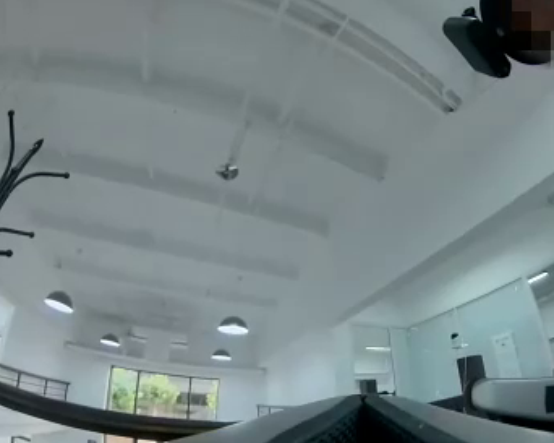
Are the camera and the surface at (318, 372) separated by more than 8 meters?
no
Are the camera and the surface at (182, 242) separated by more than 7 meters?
no
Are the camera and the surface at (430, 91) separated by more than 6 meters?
no
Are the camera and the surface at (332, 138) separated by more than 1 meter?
yes
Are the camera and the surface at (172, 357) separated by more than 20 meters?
no
